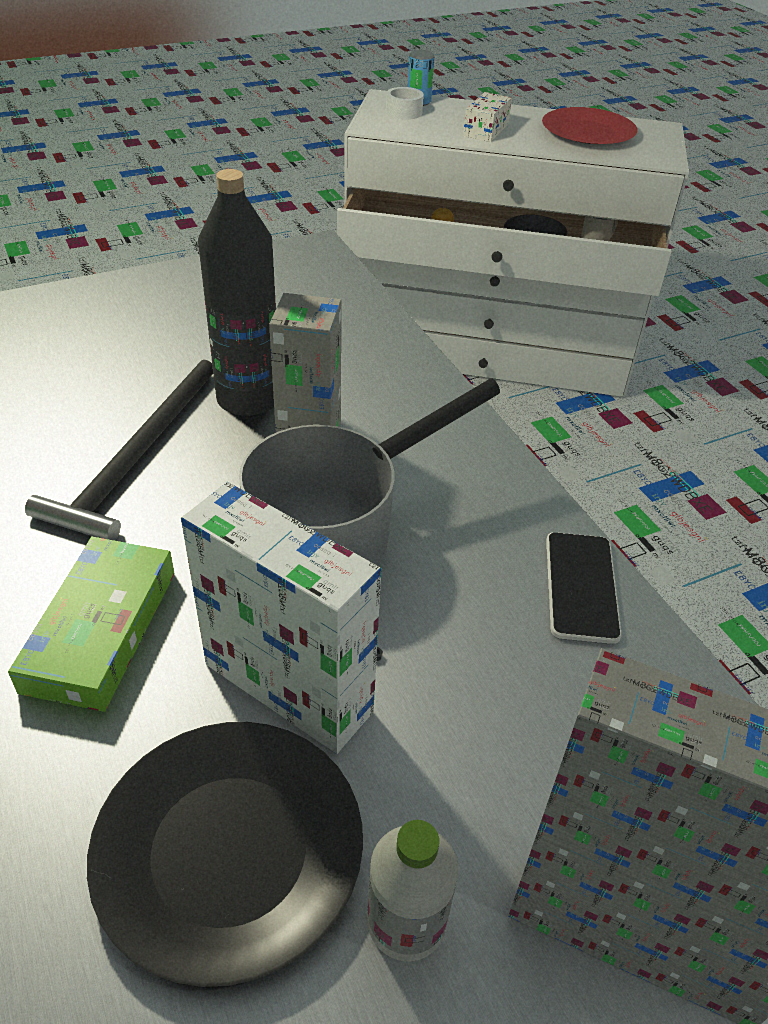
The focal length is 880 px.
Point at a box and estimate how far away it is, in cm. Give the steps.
Position in the image: (93, 624)
Endpoints: (51, 700), (130, 544)
Span in pixels = √((130 − 51)² + (700 − 544)²) = 175 px
Physical span ≈ 18.5 cm
Depth = focal length × physical span ÷ span in pixels = 880 × 18.5 ÷ 175 = 93.0 cm
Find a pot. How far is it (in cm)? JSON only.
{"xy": [342, 474], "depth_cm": 107.3}
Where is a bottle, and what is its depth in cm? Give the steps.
Position in the image: (238, 298)
Endpoints: (227, 169), (254, 414)
Span in pixels = √((254 − 227)² + (414 − 169)²) = 246 px
Physical span ≈ 31.6 cm
Depth = focal length × physical span ÷ span in pixels = 880 × 31.6 ÷ 246 = 113.0 cm
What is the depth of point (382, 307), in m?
1.397
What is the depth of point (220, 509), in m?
0.759
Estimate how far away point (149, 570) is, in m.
0.935
